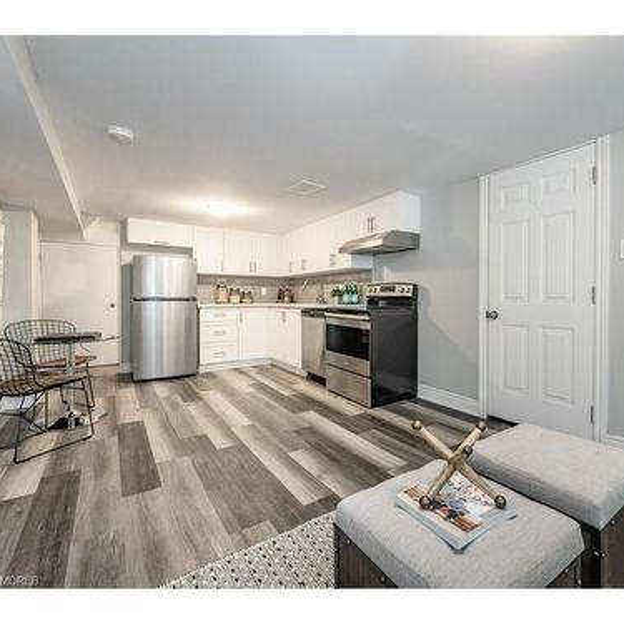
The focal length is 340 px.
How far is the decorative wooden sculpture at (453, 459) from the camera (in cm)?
97.1
